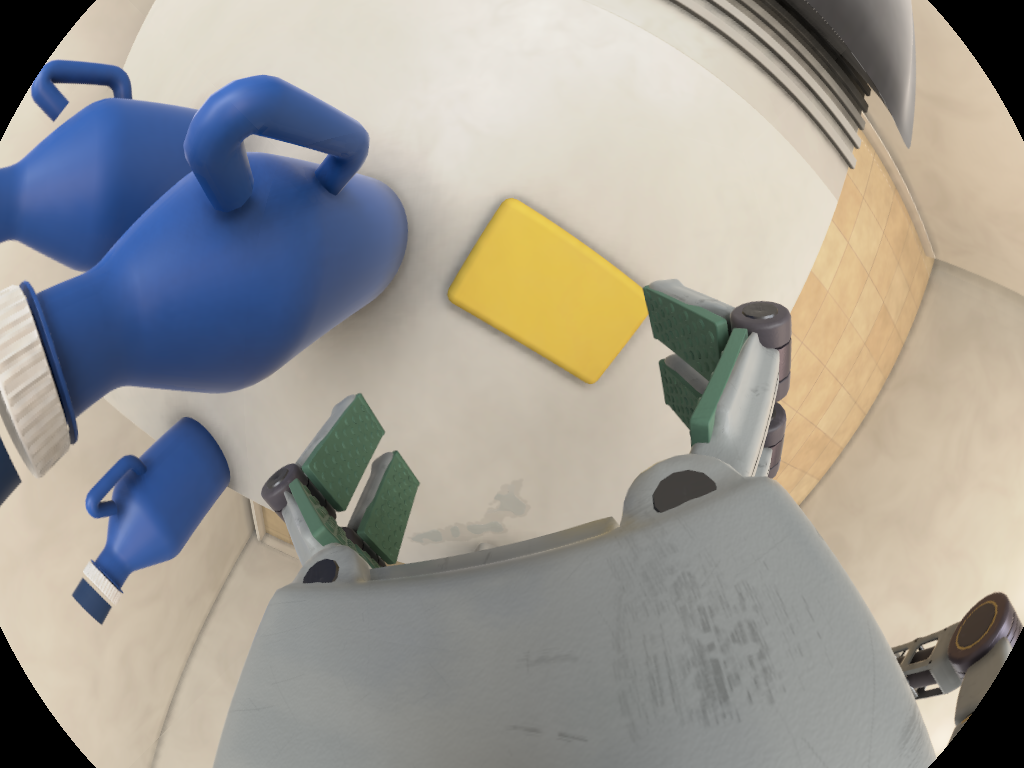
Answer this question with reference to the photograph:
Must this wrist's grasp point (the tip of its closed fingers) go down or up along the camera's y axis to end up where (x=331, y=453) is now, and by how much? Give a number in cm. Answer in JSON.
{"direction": "down", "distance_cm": 1.7}

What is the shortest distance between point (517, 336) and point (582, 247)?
0.08 m

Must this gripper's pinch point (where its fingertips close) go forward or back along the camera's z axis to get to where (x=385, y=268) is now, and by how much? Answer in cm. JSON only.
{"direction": "forward", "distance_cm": 7.2}

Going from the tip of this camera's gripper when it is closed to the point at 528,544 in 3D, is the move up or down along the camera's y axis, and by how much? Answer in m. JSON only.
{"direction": "down", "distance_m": 0.017}

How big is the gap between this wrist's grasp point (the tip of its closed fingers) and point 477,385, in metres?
0.16

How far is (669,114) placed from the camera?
0.18 meters

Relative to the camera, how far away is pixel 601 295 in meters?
0.24

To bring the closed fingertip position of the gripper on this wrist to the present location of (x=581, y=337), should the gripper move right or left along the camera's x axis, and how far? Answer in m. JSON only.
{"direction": "right", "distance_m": 0.051}

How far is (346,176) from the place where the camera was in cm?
11.2

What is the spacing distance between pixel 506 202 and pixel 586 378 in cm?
14.8

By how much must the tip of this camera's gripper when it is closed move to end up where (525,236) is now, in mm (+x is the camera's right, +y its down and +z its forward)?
(7, -106, 90)

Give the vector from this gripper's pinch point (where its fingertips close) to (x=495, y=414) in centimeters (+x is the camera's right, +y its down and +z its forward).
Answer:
(-1.6, 2.1, 16.8)

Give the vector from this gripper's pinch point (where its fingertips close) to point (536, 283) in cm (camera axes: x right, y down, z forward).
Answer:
(1.6, -7.7, 10.5)

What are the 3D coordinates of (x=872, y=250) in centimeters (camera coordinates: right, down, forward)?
(199.9, -74.0, 101.6)

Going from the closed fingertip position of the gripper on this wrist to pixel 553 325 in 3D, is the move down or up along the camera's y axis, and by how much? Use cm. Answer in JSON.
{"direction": "up", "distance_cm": 4.9}

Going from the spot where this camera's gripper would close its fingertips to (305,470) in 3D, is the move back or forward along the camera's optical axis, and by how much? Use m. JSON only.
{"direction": "back", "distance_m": 0.043}

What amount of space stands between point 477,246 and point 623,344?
133 millimetres

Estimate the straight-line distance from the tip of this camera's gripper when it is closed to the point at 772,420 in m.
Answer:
0.09

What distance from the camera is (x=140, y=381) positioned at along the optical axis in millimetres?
66

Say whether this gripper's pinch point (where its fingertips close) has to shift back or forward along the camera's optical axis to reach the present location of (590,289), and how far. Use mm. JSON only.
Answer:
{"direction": "forward", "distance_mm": 108}
